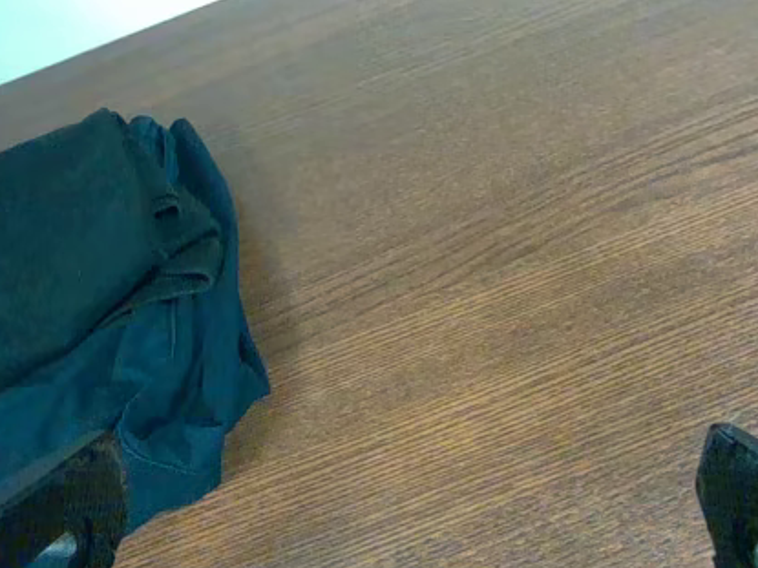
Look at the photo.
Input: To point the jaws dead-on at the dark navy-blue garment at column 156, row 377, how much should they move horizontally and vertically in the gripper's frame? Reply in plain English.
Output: Move 10.6 centimeters left and 8.1 centimeters down.
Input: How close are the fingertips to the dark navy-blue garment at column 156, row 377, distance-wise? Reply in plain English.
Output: The dark navy-blue garment at column 156, row 377 is 18.2 centimeters away.
